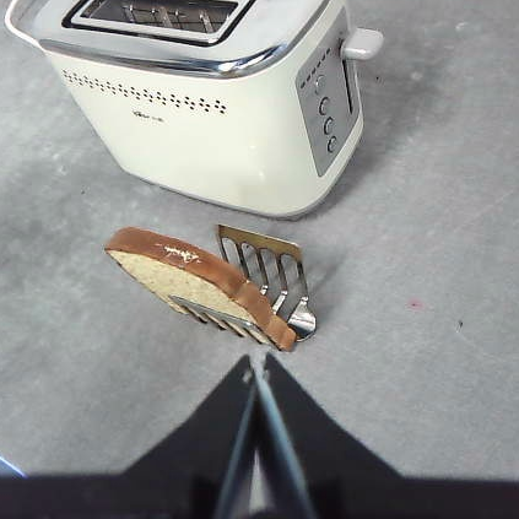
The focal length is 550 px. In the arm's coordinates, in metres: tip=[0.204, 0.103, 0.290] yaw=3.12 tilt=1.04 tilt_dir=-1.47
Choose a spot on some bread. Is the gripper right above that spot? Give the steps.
Bread: pixel (167, 264)
Where the gripper would land: below the picture
Offset right in the picture ≈ -0.084 m
Offset up in the picture ≈ 0.150 m
Picture right, in the arm's axes = (cos(yaw), sin(yaw)) = (cos(3.12), sin(3.12)) = (-1.000, 0.022)
Picture up, in the arm's axes = (-sin(yaw), cos(yaw)) = (-0.022, -1.000)
Move = offset right · picture right + offset up · picture up = -0.084 · (-1.000, 0.022) + 0.150 · (-0.022, -1.000) = (0.081, -0.152) m
New position = tip + move = (0.204, 0.103) + (0.081, -0.152) = (0.285, -0.049) m
Distance to move = √(0.081² + (-0.152)²) = 0.172 m
Lined up (within 0.02 m)? 0.172 ≥ 0.02, so no
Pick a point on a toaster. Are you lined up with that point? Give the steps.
Toaster: pixel (211, 76)
Where the gripper would land: below the picture
Offset right in the picture ≈ -0.053 m
Offset up in the picture ≈ 0.272 m
Picture right, in the arm's axes = (cos(yaw), sin(yaw)) = (cos(3.12), sin(3.12)) = (-1.000, 0.022)
Picture up, in the arm's axes = (-sin(yaw), cos(yaw)) = (-0.022, -1.000)
Move = offset right · picture right + offset up · picture up = -0.053 · (-1.000, 0.022) + 0.272 · (-0.022, -1.000) = (0.047, -0.273) m
New position = tip + move = (0.204, 0.103) + (0.047, -0.273) = (0.251, -0.170) m
Distance to move = √(0.047² + (-0.273)²) = 0.277 m
Lined up (within 0.02 m)? 0.277 ≥ 0.02, so no
